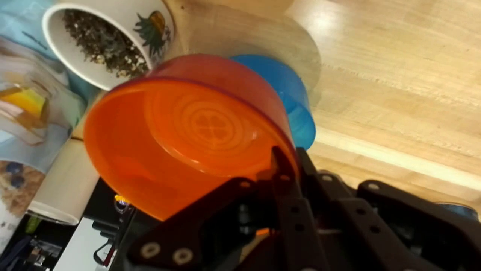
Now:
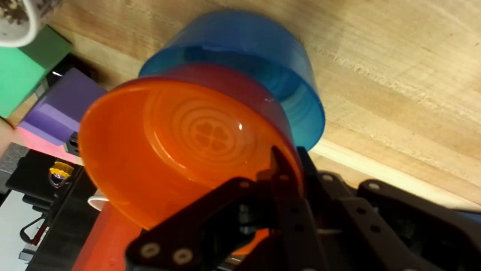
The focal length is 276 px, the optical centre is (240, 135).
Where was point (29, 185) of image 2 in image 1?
[98, 212]
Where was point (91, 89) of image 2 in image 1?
hidden
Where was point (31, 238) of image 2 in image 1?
[103, 260]
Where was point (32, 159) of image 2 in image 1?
[100, 189]
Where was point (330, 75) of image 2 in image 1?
[355, 87]
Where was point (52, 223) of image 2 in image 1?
[121, 245]
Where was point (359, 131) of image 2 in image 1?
[389, 130]
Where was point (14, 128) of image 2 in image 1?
hidden
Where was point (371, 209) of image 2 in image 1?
on the gripper
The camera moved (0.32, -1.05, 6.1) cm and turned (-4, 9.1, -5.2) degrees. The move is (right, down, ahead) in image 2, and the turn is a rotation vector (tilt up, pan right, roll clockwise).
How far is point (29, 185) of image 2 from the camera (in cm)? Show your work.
Match in image 1: (98, 212)
Lens distortion: small
Without the rotation = (98, 212) rotated by (4, -9.1, 5.2) degrees = (34, 182)
Shift in x = 34 - 29 = 5 px, too small to triangulate
Estimated depth ~ 238.4 cm
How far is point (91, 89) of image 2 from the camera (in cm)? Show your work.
Match in image 1: hidden, so can't triangulate
Estimated depth ~ 22.6 cm
